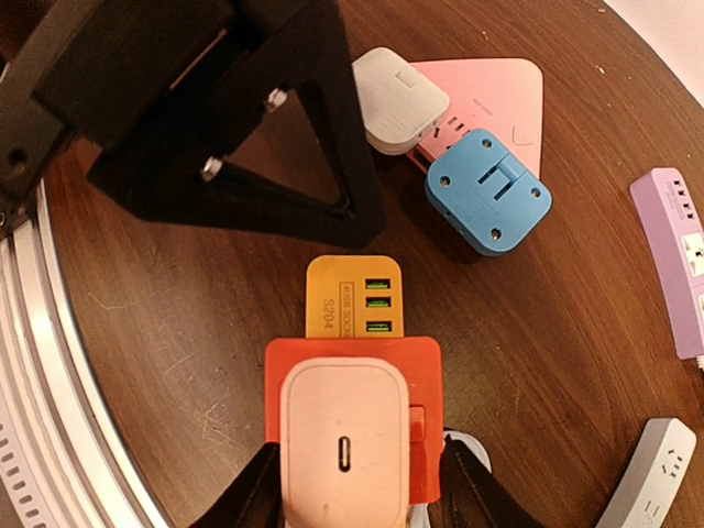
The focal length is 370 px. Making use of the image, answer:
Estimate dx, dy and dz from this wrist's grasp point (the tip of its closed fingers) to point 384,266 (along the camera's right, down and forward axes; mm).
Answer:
(12, -52, 100)

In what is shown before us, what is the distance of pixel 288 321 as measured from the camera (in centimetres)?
21.2

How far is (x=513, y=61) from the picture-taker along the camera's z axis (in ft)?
0.739

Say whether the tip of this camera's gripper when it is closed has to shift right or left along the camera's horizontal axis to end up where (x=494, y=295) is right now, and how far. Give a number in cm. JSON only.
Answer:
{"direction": "right", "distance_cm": 8.5}

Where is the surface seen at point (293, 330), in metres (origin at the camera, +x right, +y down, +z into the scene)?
(-0.037, 0.039, 0.210)

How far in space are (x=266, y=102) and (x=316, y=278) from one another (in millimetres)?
121

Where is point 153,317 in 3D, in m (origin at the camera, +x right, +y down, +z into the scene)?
(-0.126, 0.034, 0.205)

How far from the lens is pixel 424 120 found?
0.669 feet

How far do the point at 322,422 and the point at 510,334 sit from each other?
177 mm

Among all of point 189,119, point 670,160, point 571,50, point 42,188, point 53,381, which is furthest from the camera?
point 571,50

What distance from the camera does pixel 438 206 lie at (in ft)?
0.665

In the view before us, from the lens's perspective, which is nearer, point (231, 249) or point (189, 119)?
point (189, 119)

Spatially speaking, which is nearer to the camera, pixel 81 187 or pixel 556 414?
pixel 556 414

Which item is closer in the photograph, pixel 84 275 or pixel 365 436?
pixel 365 436

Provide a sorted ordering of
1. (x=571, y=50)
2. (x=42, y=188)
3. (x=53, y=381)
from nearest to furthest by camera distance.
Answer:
1. (x=53, y=381)
2. (x=42, y=188)
3. (x=571, y=50)

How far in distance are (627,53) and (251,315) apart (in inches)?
19.99

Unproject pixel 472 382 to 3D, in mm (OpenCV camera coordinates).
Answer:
(69, 72, 209)

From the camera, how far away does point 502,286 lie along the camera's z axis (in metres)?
0.228

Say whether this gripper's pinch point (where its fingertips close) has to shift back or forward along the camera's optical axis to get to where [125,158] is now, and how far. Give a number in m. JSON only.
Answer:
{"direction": "back", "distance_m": 0.025}

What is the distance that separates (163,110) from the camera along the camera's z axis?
0.216 ft

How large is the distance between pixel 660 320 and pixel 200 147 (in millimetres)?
327

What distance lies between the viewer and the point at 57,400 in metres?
0.181

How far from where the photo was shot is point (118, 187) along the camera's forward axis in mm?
69

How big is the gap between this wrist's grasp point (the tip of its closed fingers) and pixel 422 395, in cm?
3.4

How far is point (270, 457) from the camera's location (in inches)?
3.22

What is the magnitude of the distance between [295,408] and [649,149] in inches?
15.51

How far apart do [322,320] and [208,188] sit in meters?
0.111
